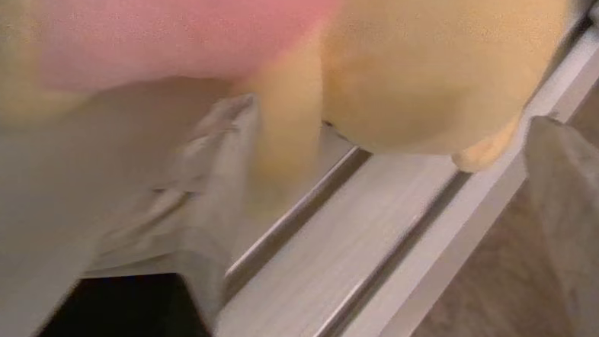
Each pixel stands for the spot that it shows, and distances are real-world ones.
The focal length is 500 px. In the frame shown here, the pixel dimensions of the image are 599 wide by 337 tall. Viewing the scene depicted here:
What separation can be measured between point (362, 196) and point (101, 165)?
9.3 centimetres

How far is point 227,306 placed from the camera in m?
0.17

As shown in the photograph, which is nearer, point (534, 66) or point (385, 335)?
point (534, 66)

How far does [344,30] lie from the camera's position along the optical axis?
132 mm

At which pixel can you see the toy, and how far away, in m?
[438,13], 0.132 m

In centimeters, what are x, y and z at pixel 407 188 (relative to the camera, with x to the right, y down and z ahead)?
(4.5, 0.8, 20.2)

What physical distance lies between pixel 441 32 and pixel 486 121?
0.110 ft

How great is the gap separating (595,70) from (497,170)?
0.10 metres

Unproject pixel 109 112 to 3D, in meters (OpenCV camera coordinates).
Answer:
(-0.060, -0.018, 0.162)

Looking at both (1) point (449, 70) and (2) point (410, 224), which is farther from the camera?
(2) point (410, 224)

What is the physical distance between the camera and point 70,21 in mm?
119

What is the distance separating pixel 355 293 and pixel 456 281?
0.12 metres

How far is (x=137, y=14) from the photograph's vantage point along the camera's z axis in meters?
0.12

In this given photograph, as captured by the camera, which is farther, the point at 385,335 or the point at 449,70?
the point at 385,335

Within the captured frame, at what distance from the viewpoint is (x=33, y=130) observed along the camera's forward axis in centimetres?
15.3

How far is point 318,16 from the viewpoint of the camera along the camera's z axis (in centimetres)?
12.8

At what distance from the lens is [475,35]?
13.6 cm

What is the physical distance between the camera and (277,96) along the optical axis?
0.452ft
